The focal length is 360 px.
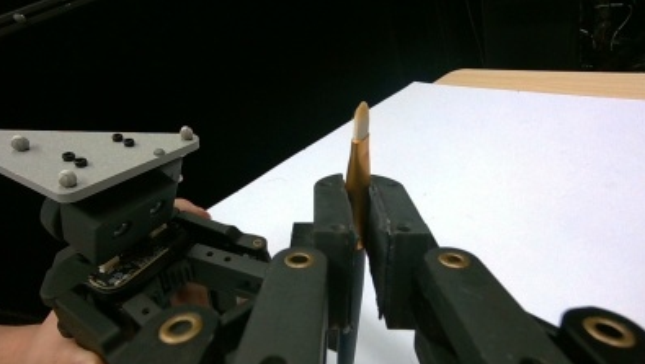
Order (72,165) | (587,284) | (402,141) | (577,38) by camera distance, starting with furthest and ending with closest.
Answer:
(577,38) → (402,141) → (587,284) → (72,165)

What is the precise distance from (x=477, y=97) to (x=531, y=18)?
1180 mm

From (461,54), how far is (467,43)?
5.2 cm

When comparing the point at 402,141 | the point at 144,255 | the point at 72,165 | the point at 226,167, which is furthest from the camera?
the point at 226,167

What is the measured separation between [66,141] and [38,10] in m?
0.87

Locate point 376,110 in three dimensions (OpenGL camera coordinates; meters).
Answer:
(0.090, 0.121, -0.597)

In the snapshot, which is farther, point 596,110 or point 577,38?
point 577,38

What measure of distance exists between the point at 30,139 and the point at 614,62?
2027mm

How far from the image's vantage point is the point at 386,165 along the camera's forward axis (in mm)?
443

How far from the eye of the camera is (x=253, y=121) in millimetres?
1174

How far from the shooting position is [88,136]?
0.16m

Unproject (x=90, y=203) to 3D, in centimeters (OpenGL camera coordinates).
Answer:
(-10.1, -0.9, -15.3)

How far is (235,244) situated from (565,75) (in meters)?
0.53

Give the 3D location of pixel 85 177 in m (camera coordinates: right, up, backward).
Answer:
(-0.096, 0.002, -0.144)

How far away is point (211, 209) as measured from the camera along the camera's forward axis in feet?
1.70

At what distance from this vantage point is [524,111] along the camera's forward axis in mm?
426

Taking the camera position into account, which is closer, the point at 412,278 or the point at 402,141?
the point at 412,278

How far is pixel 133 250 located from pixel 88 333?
44 mm

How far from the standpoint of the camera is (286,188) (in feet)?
1.59

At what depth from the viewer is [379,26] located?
1.47 meters

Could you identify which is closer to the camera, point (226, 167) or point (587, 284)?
point (587, 284)

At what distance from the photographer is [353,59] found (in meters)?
1.41

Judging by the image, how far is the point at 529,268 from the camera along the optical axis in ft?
0.83
